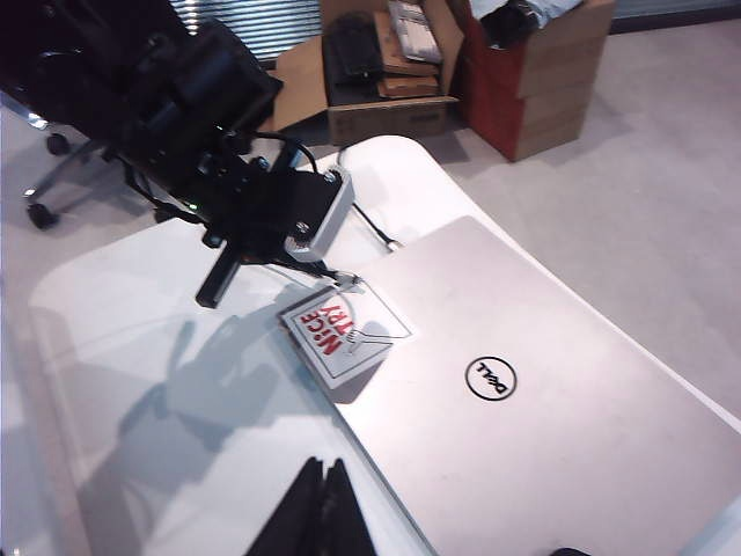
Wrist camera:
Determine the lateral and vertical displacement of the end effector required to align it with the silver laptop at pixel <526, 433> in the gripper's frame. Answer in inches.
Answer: In the tool frame, pointing the fingers straight at the silver laptop at pixel <526, 433> calls for a shift of 4.5 inches to the right and 8.6 inches down.
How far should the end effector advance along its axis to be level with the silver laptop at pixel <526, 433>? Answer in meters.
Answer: The silver laptop at pixel <526, 433> is 0.209 meters ahead.
